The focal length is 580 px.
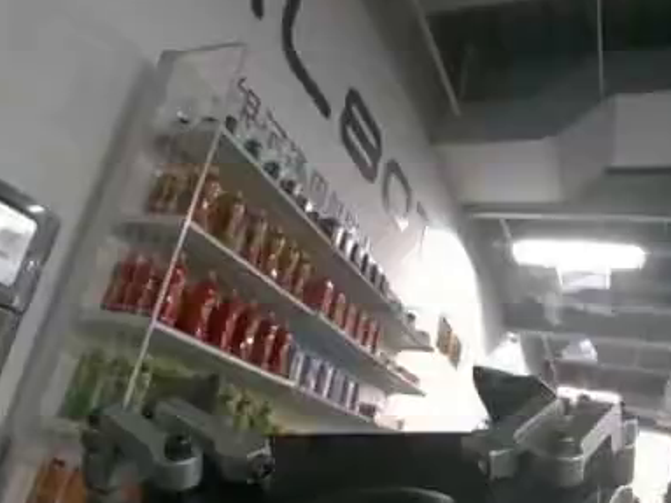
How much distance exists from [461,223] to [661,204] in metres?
1.756

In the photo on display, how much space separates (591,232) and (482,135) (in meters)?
2.162

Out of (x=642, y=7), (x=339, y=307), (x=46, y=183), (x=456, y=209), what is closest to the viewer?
(x=46, y=183)

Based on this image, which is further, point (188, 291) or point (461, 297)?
point (461, 297)

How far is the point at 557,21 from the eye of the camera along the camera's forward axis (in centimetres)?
429.8

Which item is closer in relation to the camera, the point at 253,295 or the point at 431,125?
the point at 253,295

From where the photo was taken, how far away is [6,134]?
147.2 cm

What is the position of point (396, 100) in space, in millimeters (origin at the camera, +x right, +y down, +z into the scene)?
(427, -1050, 4049)

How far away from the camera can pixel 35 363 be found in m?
1.611

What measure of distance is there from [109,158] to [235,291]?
0.612 meters

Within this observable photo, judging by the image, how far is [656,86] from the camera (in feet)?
13.781

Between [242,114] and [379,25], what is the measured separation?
1704 mm

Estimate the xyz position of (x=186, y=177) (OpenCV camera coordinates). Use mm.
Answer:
(-464, -229, 1798)

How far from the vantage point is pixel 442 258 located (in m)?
5.248

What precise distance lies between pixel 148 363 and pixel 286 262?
2.263 feet

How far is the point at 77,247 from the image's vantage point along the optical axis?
1.715 metres

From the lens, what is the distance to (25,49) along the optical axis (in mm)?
1509

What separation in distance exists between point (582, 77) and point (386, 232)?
198.1 cm

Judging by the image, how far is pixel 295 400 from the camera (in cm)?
249.0

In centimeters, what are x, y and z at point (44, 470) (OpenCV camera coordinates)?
(-77.7, 58.4, 153.0)

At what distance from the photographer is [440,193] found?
5092 mm

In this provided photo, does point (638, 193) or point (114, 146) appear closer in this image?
point (114, 146)

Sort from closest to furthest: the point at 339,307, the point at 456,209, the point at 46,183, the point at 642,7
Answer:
the point at 46,183 → the point at 339,307 → the point at 642,7 → the point at 456,209
